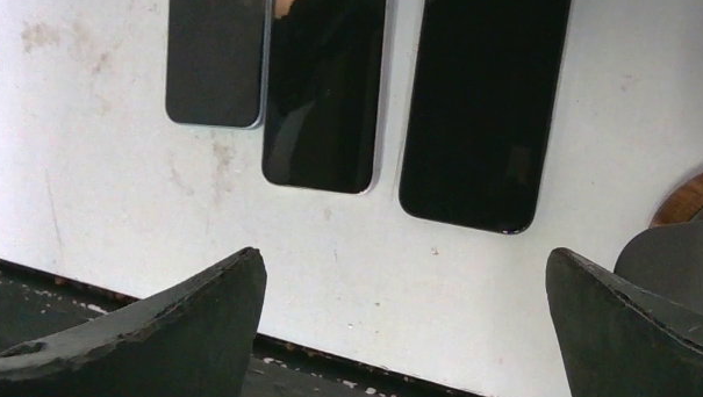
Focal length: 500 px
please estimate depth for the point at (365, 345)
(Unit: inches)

Approx. 11.2 in.

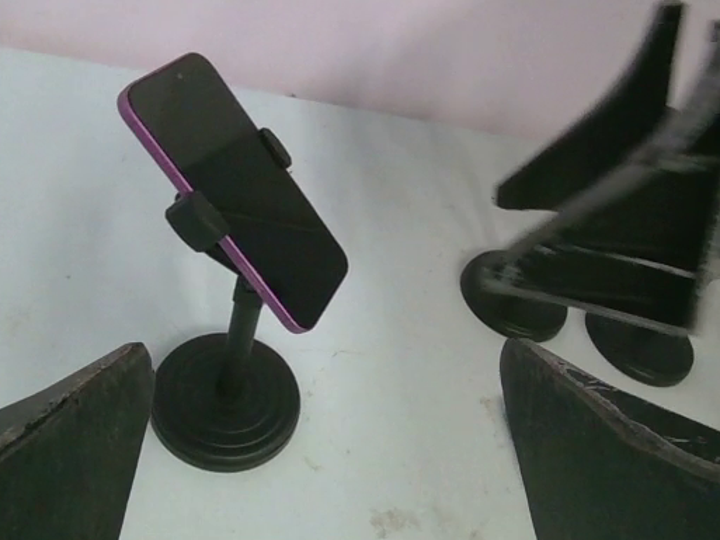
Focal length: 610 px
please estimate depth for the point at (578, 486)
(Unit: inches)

Approx. 4.1 in.

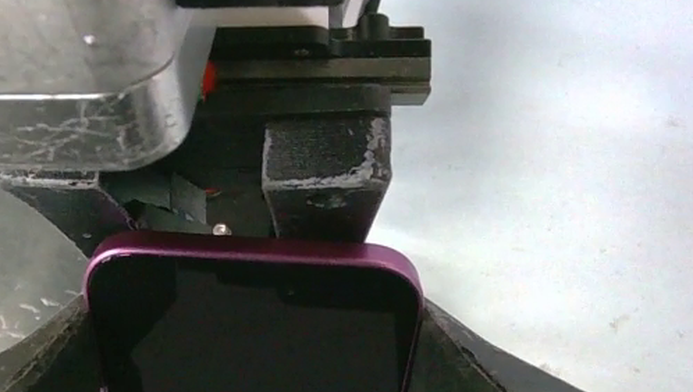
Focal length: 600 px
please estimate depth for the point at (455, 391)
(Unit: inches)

Approx. 4.1 in.

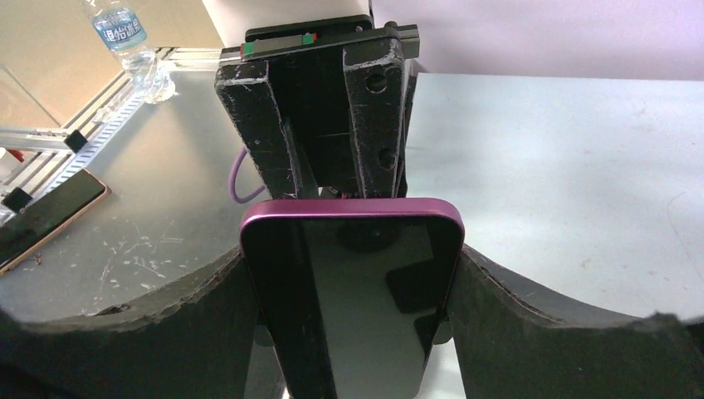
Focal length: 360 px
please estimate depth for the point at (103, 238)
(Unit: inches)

Approx. 17.7 in.

